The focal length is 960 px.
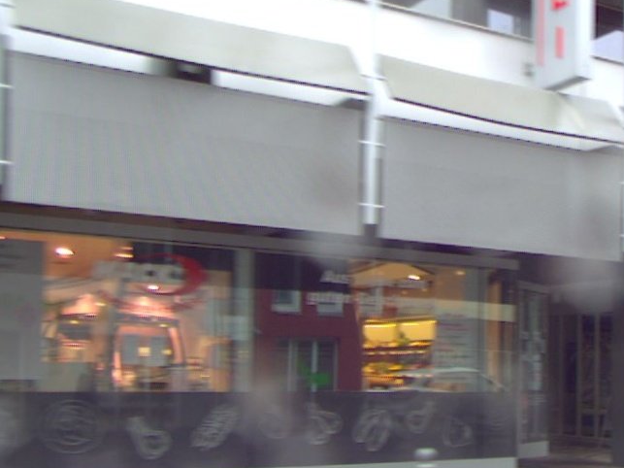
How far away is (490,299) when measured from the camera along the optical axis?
12525 mm

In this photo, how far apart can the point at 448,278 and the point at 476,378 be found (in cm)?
124

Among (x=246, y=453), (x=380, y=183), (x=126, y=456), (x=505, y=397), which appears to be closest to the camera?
(x=380, y=183)

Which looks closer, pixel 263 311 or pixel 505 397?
pixel 263 311

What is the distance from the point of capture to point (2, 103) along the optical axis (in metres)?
6.88

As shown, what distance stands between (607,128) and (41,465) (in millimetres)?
6199

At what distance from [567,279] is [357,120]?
10394 mm

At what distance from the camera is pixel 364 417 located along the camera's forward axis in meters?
10.6

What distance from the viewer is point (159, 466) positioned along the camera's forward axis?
9.40 m

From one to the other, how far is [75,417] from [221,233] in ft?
7.63

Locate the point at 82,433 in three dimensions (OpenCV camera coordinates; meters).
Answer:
(-2.20, 1.84, 9.13)

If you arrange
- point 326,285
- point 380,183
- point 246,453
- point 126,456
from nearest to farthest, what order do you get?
point 380,183 < point 126,456 < point 246,453 < point 326,285

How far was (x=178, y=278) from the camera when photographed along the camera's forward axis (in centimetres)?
973

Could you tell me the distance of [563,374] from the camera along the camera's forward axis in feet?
63.4

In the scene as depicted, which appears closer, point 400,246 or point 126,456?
point 126,456

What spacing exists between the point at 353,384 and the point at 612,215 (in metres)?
3.35

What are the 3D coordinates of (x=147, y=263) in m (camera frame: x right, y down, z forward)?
(-1.64, 0.30, 9.68)

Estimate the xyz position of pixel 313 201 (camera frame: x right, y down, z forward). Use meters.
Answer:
(0.02, -0.24, 7.85)

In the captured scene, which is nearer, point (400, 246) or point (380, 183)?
point (380, 183)

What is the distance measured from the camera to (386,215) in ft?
26.6

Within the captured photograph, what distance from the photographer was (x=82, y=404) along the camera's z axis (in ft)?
29.9

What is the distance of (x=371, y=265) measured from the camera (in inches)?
523

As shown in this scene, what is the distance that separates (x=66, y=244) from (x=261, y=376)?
4.15m
